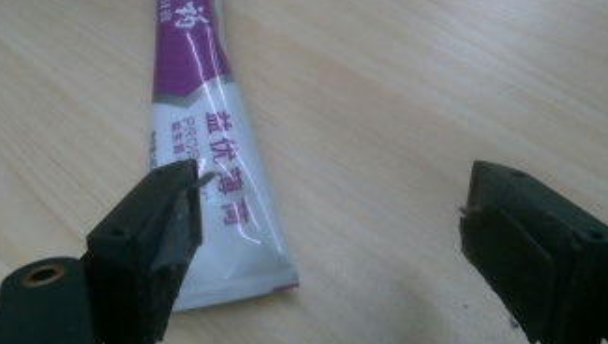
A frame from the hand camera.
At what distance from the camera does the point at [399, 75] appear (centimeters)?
17.7
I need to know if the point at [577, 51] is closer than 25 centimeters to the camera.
yes
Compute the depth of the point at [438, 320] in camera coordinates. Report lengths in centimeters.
12.9
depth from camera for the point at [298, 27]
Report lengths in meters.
0.191
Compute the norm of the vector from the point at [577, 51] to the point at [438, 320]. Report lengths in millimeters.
142
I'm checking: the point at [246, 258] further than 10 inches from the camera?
no
